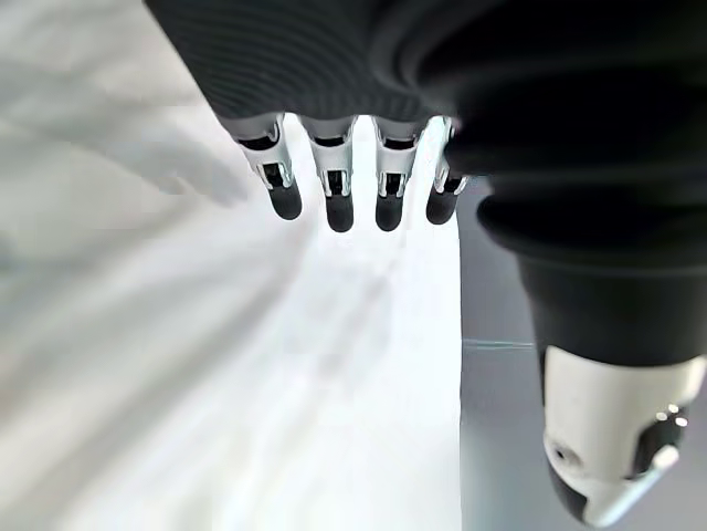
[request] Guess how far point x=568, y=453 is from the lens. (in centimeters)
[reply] roughly 7.7 cm
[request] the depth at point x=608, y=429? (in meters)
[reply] roughly 0.068 m
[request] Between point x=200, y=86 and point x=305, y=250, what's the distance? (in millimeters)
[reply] roughly 196 mm
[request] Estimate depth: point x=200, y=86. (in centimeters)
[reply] roughly 7.8 cm
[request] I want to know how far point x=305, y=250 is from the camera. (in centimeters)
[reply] roughly 27.3 cm
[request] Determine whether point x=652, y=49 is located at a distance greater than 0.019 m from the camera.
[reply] yes
